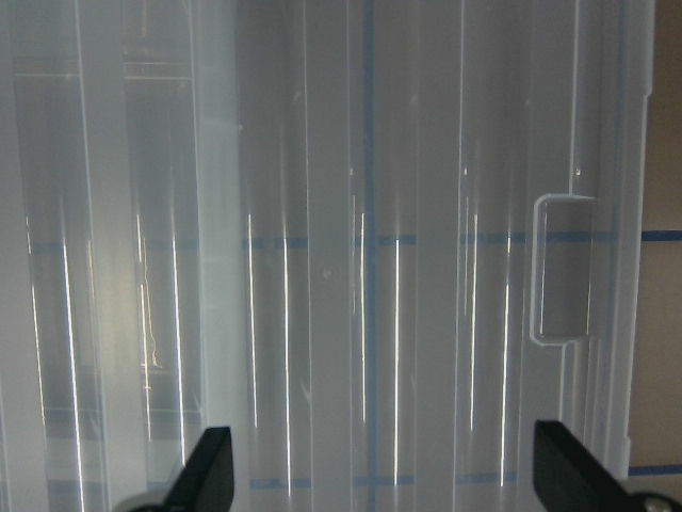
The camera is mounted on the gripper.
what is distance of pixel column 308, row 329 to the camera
It's roughly 47.2 centimeters from the lens.
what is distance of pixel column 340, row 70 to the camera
It's roughly 44.4 centimeters from the lens.
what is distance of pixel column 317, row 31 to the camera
It's roughly 43.9 centimeters from the lens.
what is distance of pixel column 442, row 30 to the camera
It's roughly 44.3 centimeters from the lens.
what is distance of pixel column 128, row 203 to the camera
It's roughly 45.0 centimeters from the lens.
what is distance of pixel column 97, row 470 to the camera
It's roughly 48.1 centimeters from the lens.
